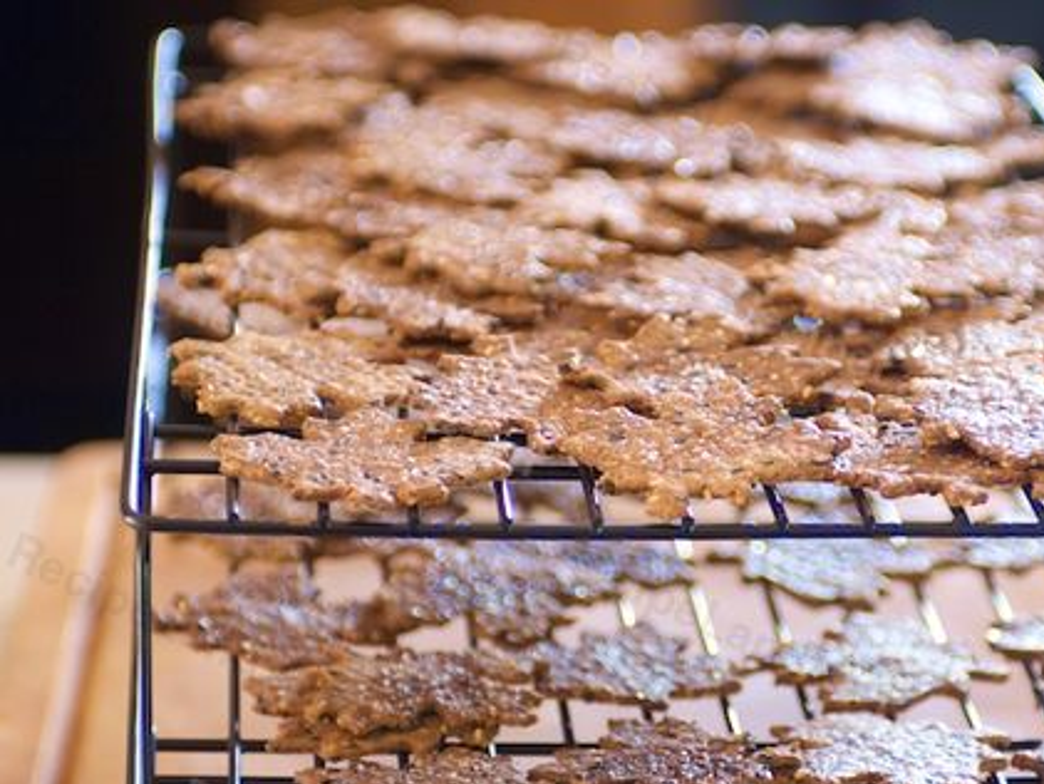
### How far away does the metal wire grid at (x=777, y=517) sit from the point where this was shot? I need it in inches.
27.8 inches.

### Tell me which of the metal rack frame and pixel (x=539, y=653) is more distant from the lens.
Pixel (x=539, y=653).

### Estimate how far from the lens the brown cracker at (x=365, y=462) is. I need it in inches.
28.4 inches.

